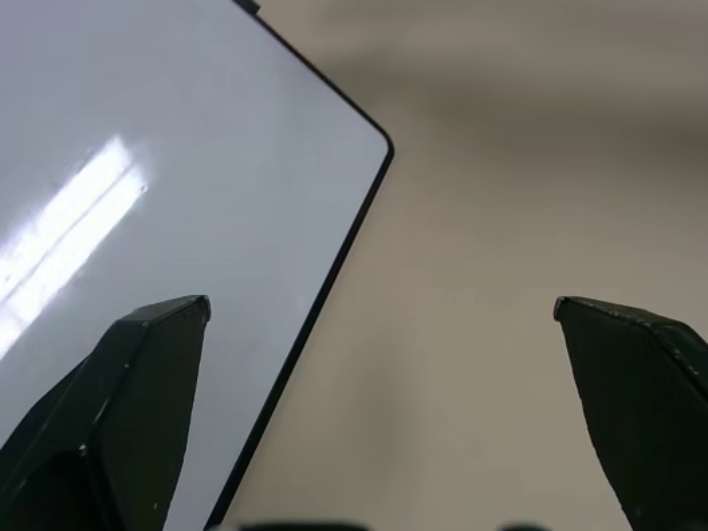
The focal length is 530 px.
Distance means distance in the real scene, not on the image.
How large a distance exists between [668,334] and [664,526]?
1.02 inches

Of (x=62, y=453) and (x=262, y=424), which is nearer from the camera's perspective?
(x=62, y=453)

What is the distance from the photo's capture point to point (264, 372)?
8.64 inches

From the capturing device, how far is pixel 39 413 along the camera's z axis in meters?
0.063

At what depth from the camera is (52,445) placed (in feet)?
0.189

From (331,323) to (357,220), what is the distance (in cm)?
6.5

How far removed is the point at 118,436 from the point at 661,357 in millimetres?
73

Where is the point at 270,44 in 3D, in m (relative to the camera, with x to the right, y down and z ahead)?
(-0.046, -0.120, 0.286)

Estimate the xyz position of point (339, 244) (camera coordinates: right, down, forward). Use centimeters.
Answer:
(-0.7, -1.1, 27.1)

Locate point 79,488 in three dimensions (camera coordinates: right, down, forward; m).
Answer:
(-0.031, 0.026, 0.059)

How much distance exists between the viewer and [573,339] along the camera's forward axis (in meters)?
0.099

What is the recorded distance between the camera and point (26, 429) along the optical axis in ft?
0.200

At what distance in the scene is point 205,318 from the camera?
10.9 cm

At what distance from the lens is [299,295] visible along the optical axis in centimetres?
24.4

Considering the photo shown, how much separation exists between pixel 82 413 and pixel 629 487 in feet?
0.250

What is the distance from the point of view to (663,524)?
71 mm

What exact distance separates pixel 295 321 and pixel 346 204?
77mm

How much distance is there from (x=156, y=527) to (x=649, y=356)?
2.96 inches

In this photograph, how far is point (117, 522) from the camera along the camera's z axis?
0.063m
